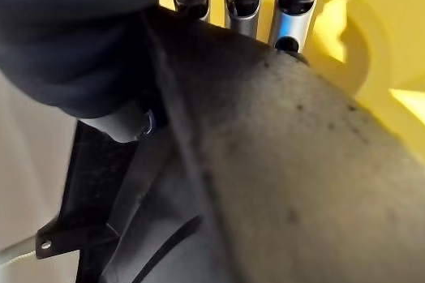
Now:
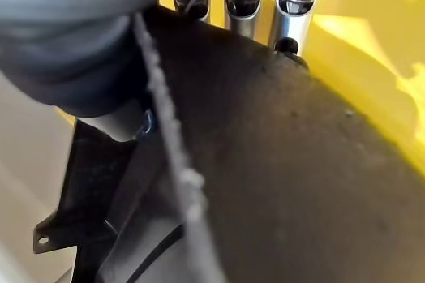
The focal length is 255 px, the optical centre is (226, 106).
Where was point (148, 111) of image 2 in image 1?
on the gripper
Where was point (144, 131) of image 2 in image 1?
on the gripper
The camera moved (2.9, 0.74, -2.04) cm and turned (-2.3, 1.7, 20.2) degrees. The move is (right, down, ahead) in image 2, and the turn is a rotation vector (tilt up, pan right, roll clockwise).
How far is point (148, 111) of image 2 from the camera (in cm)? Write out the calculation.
Same point in image 1: it moves with the camera, so can't triangulate
Depth by eye ≈ 9.0 cm
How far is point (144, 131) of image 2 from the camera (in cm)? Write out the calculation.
Same point in image 1: it moves with the camera, so can't triangulate
Depth by eye ≈ 9.5 cm
